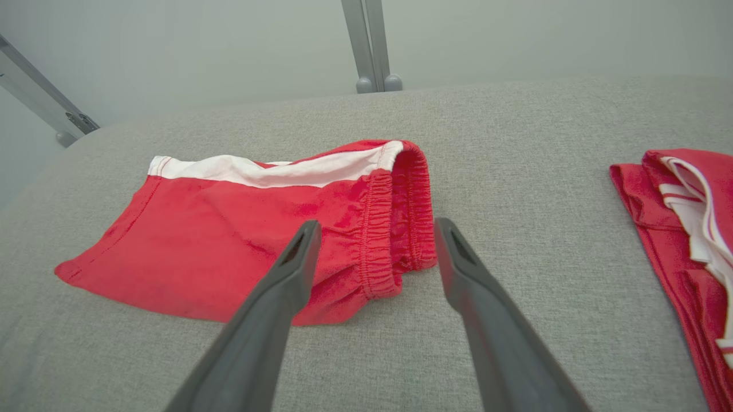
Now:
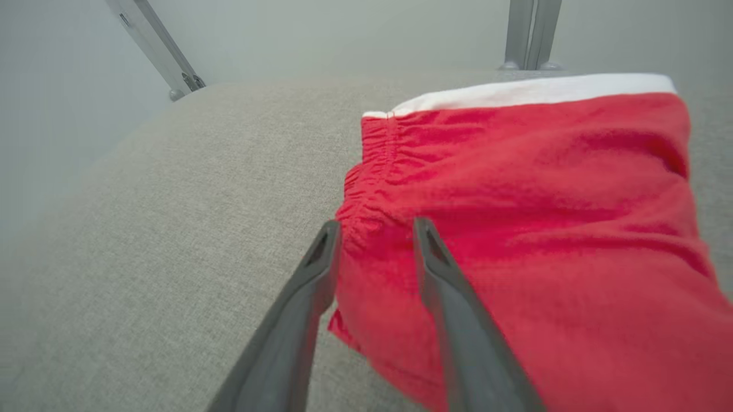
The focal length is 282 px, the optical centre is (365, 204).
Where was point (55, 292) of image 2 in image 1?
out of view
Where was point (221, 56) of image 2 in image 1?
[106, 92]
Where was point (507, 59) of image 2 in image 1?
[360, 76]
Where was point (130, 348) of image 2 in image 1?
[66, 338]
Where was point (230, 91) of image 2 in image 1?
[116, 135]
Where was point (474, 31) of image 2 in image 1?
[328, 56]
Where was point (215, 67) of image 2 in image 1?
[102, 103]
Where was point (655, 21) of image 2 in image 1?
[449, 39]
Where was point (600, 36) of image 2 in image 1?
[417, 53]
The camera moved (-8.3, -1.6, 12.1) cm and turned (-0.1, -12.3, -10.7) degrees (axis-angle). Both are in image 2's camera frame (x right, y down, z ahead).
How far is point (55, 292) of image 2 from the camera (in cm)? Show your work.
Same point in image 1: out of view, so can't triangulate
Estimated depth ≈ 22.0 cm
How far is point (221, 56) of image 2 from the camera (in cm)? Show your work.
Same point in image 1: (106, 92)
Lens distortion: too large to triangulate
Estimated depth ≈ 84.7 cm
